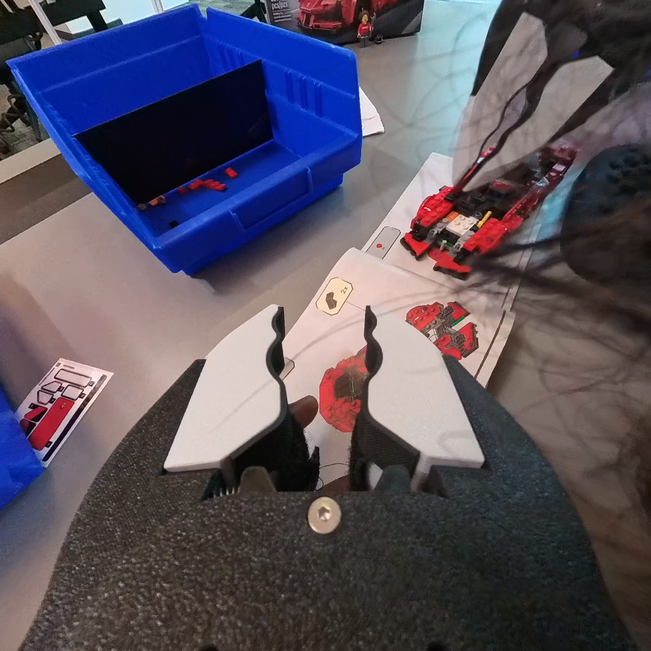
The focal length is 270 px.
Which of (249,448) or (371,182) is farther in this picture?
(371,182)

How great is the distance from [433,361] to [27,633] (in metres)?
0.24

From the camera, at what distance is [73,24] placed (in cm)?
287.7

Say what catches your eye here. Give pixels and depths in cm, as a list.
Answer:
- open instruction booklet (387, 292): 19.6 cm
- blue bin (317, 176): 24.4 cm
- sticker sheet (63, 405): 19.7 cm

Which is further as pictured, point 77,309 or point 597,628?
point 77,309

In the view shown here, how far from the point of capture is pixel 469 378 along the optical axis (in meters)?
0.08

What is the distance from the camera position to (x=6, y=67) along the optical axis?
1508 mm

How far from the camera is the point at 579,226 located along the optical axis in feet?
0.72

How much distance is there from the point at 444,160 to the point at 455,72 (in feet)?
0.76

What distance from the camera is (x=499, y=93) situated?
0.591 ft

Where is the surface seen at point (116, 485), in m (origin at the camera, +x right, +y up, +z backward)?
(-0.045, -0.034, -0.059)

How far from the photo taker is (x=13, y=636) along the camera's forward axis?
0.449 ft

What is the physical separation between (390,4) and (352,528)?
0.71 metres

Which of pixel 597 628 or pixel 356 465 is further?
pixel 356 465

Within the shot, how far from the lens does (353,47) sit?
487mm

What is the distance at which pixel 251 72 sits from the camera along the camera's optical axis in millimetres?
285

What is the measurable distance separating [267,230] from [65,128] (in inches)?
7.52

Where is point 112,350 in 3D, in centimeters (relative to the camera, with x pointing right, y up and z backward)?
(-16.9, -2.0, -21.7)
